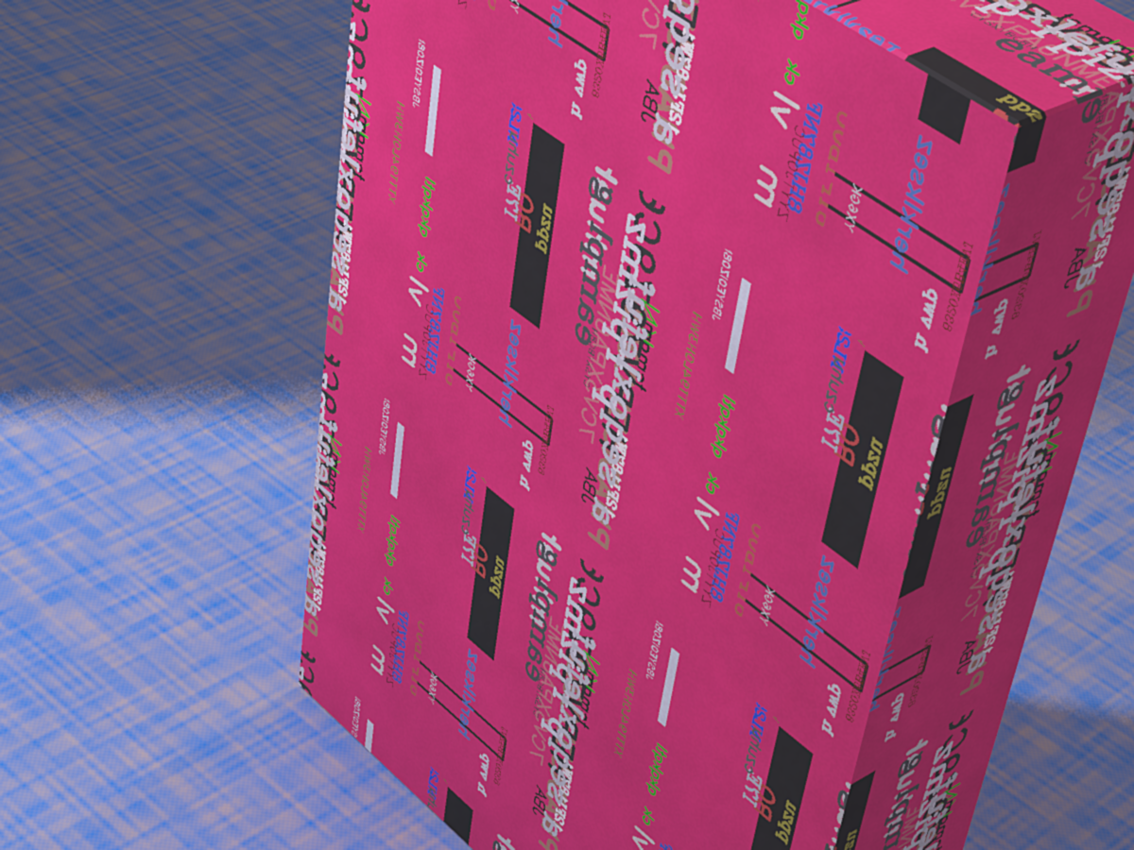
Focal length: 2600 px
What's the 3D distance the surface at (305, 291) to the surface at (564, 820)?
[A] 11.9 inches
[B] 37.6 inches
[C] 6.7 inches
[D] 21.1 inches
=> A
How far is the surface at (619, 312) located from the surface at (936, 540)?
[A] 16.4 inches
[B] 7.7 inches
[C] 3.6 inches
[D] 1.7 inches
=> C
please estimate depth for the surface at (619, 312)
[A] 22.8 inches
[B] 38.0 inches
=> A
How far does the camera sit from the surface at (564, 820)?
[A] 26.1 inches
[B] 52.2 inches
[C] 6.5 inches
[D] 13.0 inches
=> A
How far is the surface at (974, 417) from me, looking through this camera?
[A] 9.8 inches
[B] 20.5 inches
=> B
